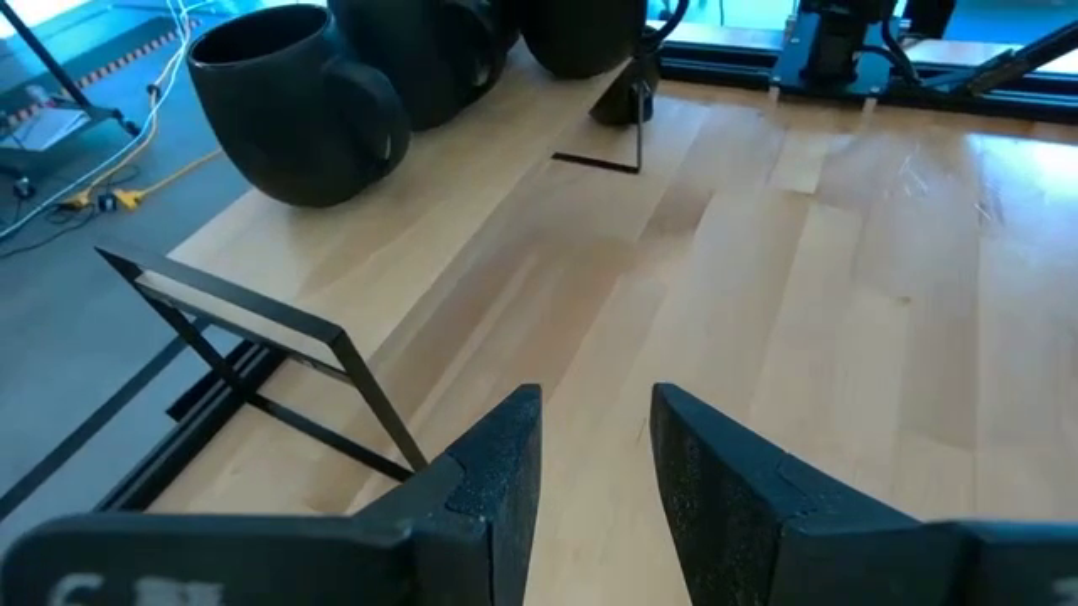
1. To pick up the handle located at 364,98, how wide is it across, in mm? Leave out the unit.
34
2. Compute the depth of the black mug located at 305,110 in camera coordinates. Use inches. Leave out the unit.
12.3
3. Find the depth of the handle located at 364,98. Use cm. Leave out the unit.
31.4
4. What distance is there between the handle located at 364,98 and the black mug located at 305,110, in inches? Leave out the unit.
1.4
